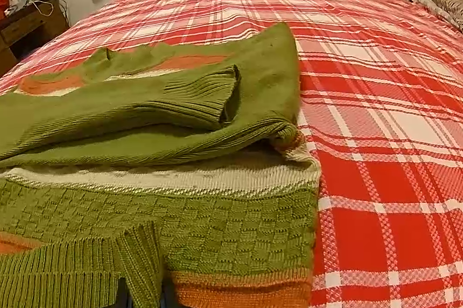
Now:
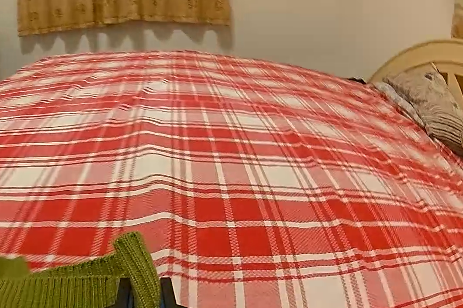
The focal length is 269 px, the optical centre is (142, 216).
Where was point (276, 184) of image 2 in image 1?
[316, 18]
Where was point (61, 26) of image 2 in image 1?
out of view
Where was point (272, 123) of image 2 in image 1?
[315, 2]
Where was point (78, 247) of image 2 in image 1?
[199, 36]
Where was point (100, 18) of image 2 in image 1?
out of view
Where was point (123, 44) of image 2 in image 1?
out of view
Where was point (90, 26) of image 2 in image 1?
out of view
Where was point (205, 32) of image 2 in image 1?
out of view
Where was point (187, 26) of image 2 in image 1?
out of view
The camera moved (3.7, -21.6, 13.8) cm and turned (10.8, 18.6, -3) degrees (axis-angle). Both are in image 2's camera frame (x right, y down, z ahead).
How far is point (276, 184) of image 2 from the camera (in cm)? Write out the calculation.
Same point in image 1: (316, 18)
Lens distortion: too large to triangulate
Estimated depth ≈ 28.3 cm
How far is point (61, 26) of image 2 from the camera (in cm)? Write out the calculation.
Same point in image 1: out of view, so can't triangulate
Estimated depth ≈ 150.0 cm
